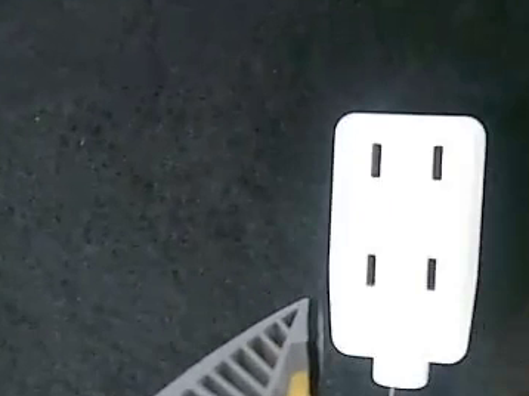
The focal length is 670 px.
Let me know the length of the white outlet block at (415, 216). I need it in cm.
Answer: ~5 centimeters
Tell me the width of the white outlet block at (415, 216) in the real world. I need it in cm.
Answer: ~3 centimeters
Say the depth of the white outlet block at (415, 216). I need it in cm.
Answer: ~13 centimeters
